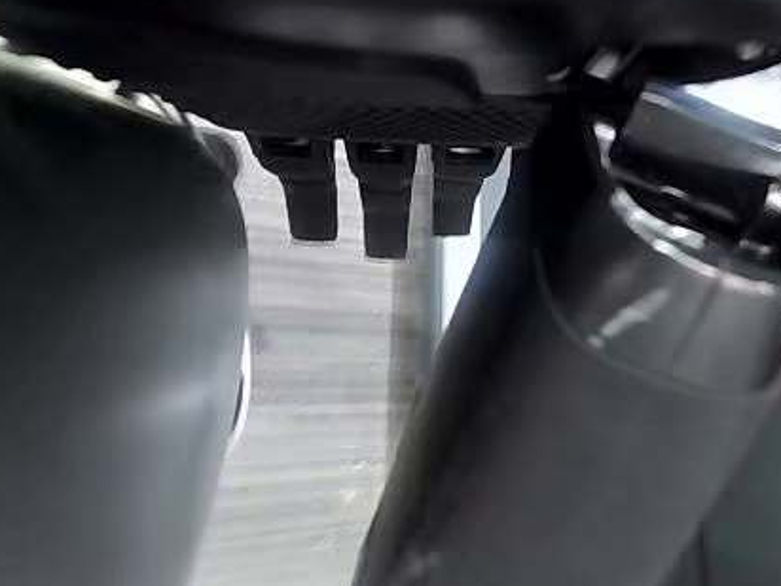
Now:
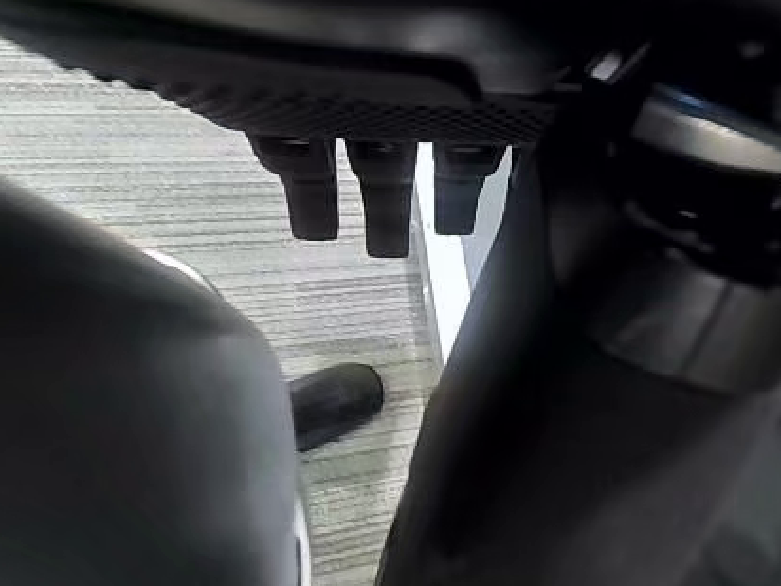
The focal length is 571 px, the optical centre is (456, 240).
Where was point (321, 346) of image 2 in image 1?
hidden
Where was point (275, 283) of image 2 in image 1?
hidden
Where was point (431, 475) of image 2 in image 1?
on the gripper
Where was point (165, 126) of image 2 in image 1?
out of view
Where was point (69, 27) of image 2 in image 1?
on the gripper
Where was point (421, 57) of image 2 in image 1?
on the gripper
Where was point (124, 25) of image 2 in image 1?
on the gripper
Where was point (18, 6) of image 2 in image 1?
on the gripper
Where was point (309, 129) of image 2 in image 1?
on the gripper
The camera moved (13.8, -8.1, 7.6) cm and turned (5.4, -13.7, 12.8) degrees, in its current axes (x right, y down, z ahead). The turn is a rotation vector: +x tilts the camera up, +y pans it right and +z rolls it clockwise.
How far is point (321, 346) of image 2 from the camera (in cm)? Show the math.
Match in image 1: hidden, so can't triangulate
Estimated depth ~ 60.0 cm
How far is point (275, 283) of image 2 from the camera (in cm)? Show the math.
Match in image 1: hidden, so can't triangulate
Estimated depth ~ 60.8 cm
